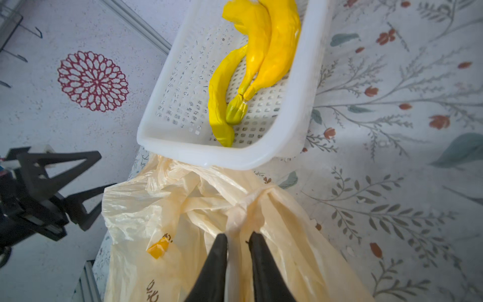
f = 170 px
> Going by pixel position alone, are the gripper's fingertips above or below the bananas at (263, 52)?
below
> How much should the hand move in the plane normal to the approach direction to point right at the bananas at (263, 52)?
3.1 cm to the right / 9.3 cm up
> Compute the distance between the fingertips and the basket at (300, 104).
8.1 cm
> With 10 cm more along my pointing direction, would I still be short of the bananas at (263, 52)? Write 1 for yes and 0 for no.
1
